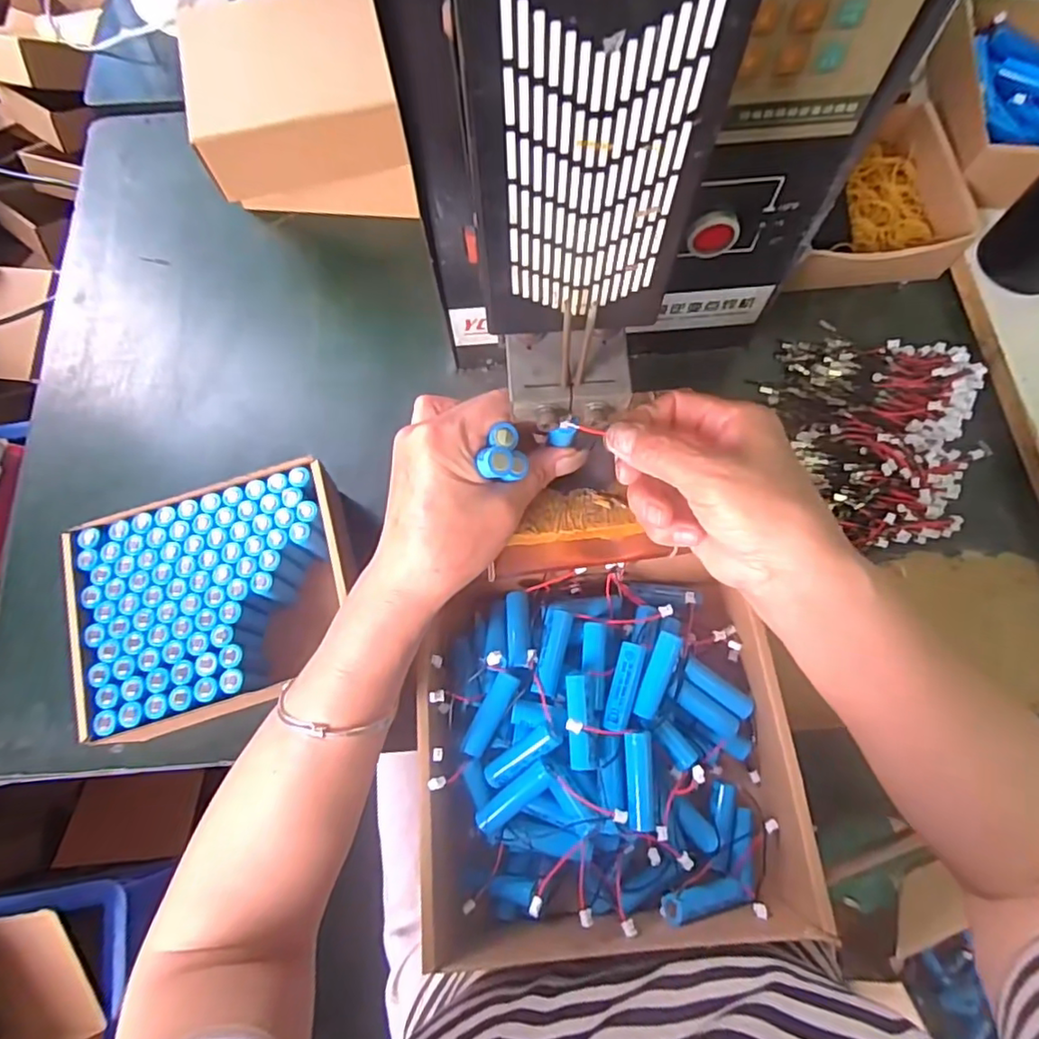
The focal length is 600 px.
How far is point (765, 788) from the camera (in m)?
0.311
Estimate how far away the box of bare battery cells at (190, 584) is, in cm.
39.3
